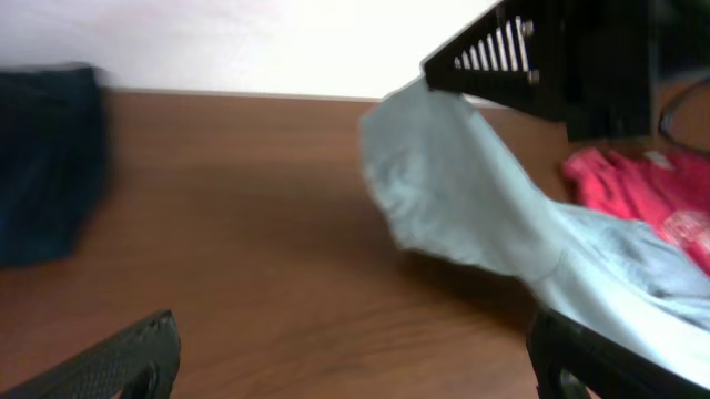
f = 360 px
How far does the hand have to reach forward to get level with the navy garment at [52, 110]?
28.8 cm
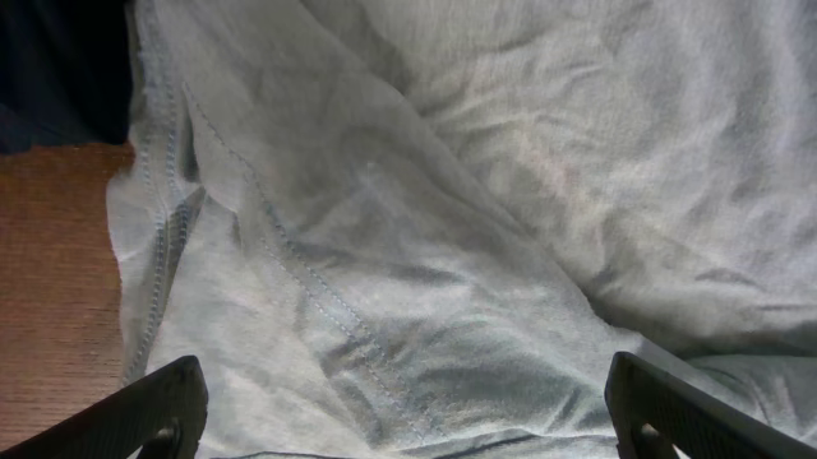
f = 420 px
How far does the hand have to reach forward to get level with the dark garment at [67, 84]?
3.6 cm
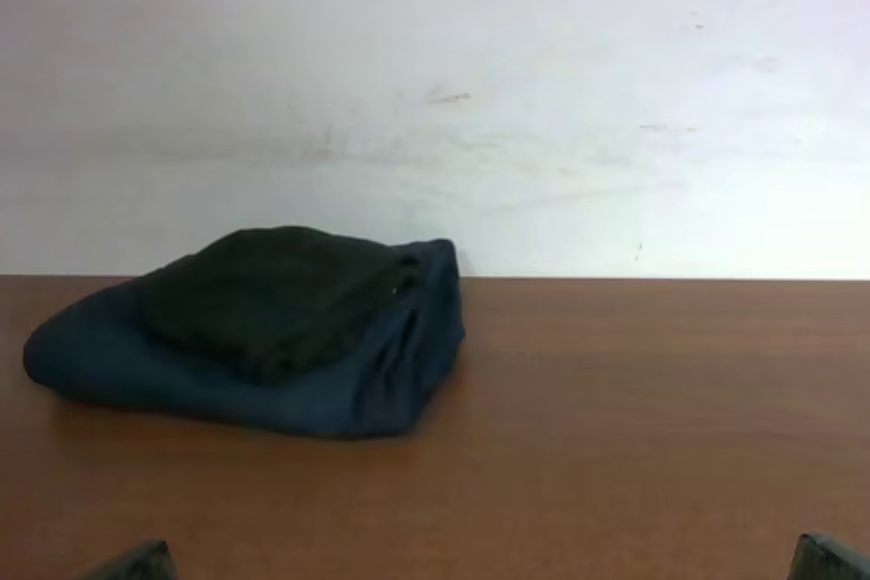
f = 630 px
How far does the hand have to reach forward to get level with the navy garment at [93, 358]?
29.3 cm
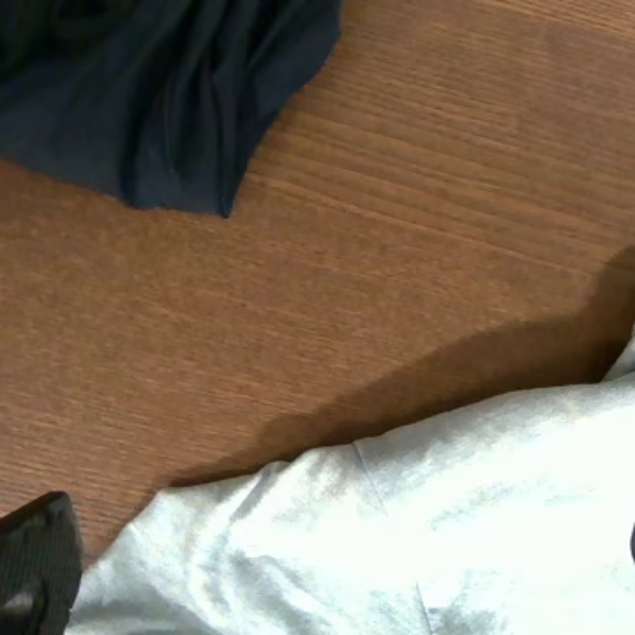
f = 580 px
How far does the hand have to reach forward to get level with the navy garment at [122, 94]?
13.8 cm
